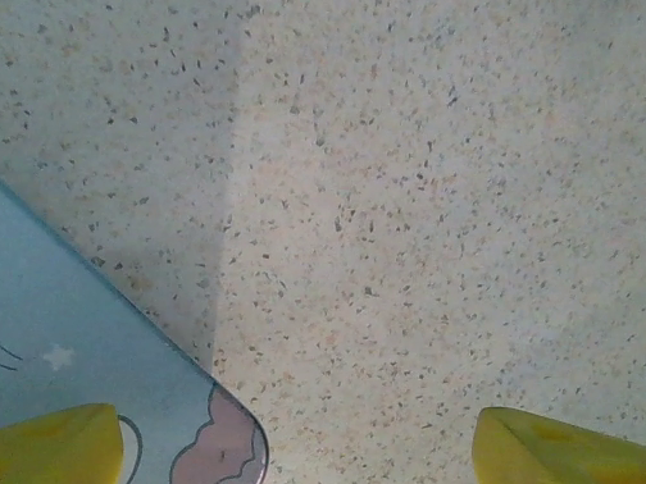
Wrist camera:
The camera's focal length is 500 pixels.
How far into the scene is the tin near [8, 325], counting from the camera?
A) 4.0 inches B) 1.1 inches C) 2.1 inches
A
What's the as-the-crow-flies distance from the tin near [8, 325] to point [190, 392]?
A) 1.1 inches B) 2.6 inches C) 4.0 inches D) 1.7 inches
D
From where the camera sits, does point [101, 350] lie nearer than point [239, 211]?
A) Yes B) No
A
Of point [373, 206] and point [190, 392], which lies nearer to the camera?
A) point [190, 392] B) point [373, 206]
A
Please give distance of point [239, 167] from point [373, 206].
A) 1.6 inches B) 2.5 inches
B
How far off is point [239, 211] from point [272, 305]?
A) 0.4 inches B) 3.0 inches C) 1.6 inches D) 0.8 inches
C
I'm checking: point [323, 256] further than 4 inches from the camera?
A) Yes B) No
A
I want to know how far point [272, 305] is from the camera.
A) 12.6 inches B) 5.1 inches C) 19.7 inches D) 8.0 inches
D
